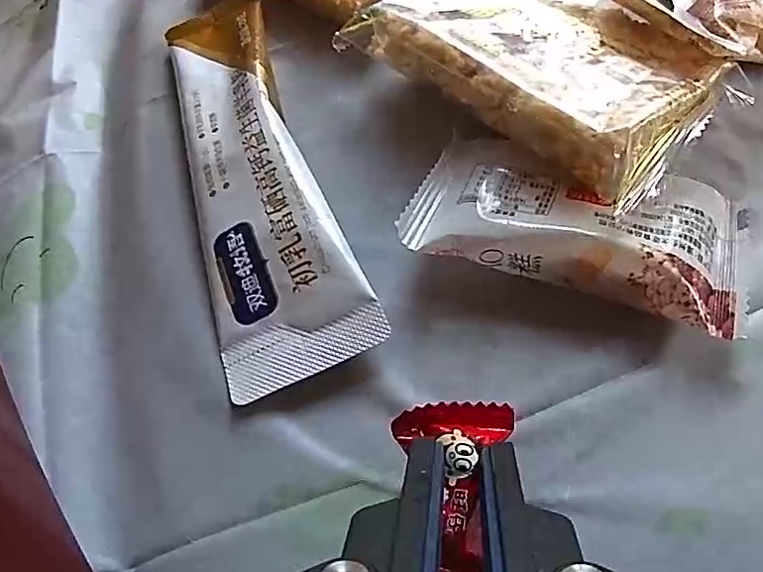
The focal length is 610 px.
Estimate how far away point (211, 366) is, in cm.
15.6
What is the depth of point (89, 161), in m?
0.207
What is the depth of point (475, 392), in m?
0.146
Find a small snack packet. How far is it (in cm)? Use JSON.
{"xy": [490, 207], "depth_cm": 15.5}
